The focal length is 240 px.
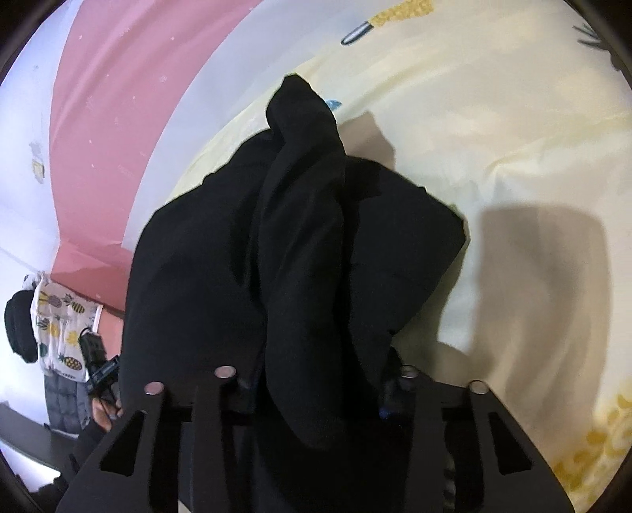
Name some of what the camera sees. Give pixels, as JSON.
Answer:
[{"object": "wall", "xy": [25, 131]}]

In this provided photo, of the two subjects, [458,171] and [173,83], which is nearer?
[458,171]

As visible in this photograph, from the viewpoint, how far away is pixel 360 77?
0.727 ft

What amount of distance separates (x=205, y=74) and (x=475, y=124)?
1.713 ft

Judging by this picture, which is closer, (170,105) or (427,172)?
(427,172)

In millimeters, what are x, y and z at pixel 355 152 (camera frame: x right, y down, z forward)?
(33, -92, 182)

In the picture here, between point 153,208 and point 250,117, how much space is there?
1.689 feet

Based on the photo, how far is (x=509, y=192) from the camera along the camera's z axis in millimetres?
89

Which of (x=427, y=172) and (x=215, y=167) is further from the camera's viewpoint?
(x=215, y=167)

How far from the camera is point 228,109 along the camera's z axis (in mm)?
444

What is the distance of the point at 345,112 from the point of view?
21.3 cm

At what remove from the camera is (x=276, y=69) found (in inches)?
14.65

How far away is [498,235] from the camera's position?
0.093 meters

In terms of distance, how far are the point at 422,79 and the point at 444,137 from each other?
0.307 ft

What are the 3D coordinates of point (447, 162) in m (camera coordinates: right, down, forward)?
(0.079, -0.062, 0.121)

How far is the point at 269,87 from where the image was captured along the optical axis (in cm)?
40.8

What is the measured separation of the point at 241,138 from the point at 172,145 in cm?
27.5

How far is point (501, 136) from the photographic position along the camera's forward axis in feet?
0.321
